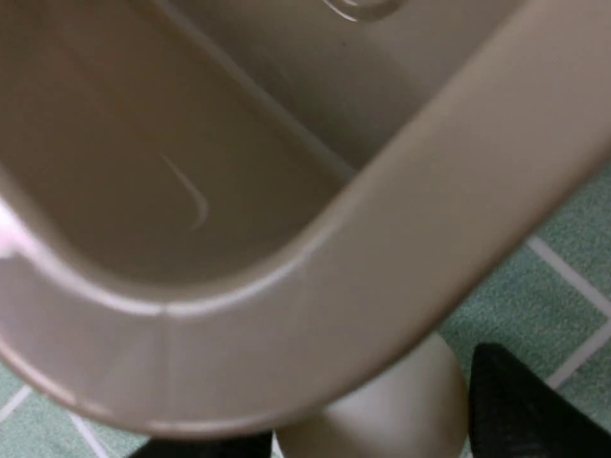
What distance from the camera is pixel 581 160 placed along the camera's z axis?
4.5cm

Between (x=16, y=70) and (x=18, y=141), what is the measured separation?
0.85 inches

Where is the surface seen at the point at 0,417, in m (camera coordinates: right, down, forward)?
(-0.087, 0.054, 0.172)

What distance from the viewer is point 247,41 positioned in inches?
6.08

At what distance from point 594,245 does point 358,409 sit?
6.6 centimetres

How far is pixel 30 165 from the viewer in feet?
0.229

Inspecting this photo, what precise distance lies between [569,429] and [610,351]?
5.0 centimetres

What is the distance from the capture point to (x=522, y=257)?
0.423 feet

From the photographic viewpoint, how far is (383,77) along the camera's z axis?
14.2 centimetres

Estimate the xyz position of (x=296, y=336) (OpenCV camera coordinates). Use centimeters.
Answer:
(-0.1, 1.0, 5.1)

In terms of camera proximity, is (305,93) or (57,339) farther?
(305,93)

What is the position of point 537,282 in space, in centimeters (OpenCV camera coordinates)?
(5.3, 1.2, 12.8)

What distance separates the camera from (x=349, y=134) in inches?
5.63

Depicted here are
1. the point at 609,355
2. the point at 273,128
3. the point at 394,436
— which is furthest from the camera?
the point at 273,128

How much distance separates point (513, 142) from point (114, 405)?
0.044m

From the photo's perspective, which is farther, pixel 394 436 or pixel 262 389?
pixel 394 436

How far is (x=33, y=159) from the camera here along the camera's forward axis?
0.071 meters

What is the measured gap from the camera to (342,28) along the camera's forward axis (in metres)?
0.147

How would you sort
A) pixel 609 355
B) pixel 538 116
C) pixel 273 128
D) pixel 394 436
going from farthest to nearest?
pixel 273 128 > pixel 609 355 > pixel 394 436 > pixel 538 116

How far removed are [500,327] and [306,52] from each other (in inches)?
3.29

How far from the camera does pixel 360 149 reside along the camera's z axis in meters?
0.141

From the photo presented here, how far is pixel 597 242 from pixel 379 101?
6.1 centimetres
